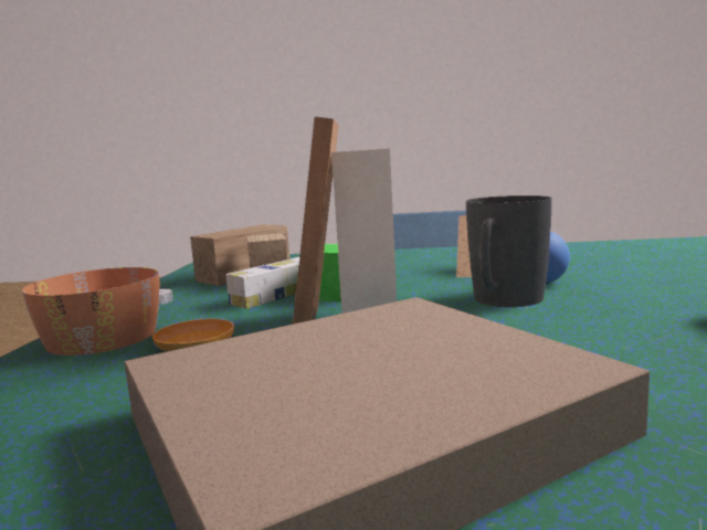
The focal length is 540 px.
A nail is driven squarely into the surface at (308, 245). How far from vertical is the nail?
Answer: 90°.
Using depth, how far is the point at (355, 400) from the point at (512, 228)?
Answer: 0.333 m.
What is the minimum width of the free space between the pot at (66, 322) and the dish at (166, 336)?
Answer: 0.022 m.
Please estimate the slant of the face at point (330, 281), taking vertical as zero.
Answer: 0°.
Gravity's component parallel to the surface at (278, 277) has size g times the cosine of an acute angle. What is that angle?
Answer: 0°.
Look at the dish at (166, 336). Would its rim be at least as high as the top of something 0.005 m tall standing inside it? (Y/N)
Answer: Y.
